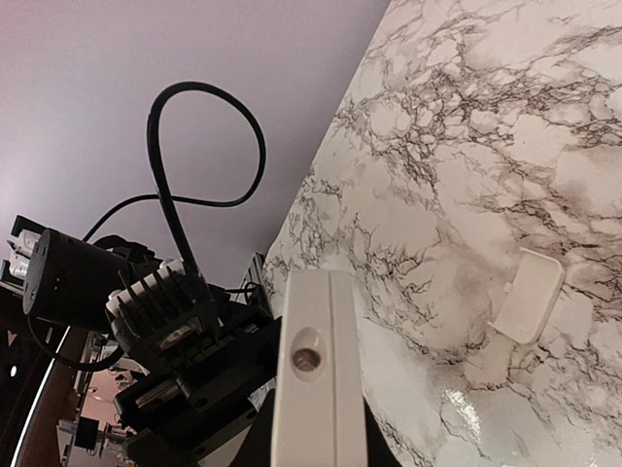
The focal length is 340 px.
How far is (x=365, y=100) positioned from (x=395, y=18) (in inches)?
7.21

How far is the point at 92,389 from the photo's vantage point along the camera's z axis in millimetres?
3160

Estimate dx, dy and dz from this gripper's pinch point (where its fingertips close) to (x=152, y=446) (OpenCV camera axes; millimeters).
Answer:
(-72, 47, 27)

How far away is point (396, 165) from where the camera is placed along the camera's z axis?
0.374m

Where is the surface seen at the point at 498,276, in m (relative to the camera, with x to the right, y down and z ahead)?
(0.138, 0.032, 0.208)

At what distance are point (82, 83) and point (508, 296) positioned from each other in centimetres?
75.8

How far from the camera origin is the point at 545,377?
14.9cm

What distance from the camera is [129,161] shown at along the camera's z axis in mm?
616

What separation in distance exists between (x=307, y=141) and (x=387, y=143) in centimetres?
30.4

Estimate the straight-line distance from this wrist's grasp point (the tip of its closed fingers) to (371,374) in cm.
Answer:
22.5

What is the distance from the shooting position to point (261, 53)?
0.604 m

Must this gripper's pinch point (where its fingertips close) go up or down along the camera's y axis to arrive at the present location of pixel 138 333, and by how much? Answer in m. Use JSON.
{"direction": "up", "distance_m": 0.019}

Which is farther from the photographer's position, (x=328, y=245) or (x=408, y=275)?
(x=328, y=245)

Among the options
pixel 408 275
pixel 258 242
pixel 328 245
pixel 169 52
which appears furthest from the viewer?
pixel 258 242

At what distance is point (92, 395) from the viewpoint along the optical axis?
312.2 cm

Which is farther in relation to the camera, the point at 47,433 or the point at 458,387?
the point at 47,433

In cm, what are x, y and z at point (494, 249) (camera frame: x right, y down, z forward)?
(14.0, 1.3, 21.9)

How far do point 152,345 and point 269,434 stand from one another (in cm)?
5.8

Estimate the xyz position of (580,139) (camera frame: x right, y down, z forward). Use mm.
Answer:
(190, -63, 169)

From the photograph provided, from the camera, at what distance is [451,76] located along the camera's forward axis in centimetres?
32.2

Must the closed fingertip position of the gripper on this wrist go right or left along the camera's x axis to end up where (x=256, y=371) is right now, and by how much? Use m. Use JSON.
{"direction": "left", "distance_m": 0.027}

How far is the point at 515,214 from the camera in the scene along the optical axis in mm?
209

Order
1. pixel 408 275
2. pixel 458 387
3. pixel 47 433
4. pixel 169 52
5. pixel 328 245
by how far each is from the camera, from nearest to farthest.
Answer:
pixel 458 387 < pixel 408 275 < pixel 328 245 < pixel 169 52 < pixel 47 433

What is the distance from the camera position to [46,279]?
0.476 feet

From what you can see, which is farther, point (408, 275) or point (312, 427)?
point (408, 275)

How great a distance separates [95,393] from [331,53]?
13.946 feet

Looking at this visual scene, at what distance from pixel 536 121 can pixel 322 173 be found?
1.286 feet
